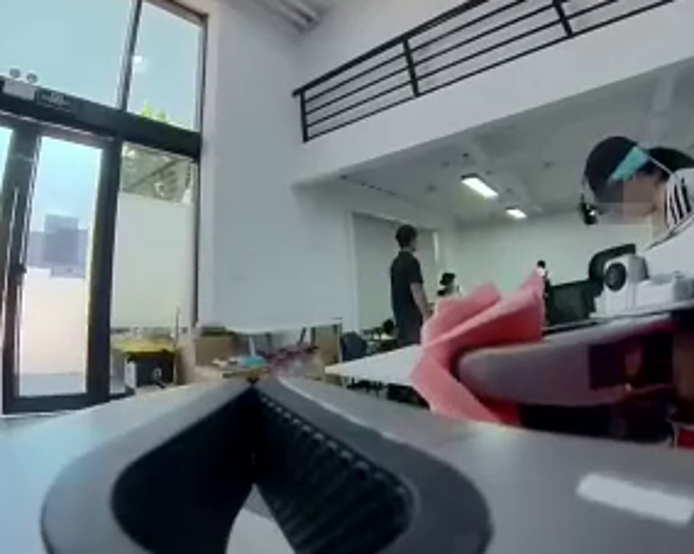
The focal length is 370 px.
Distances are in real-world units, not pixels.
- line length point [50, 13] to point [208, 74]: 1.8 metres
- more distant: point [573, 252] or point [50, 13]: point [573, 252]
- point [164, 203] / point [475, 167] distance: 3.7 metres
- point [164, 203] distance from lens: 3.2 metres
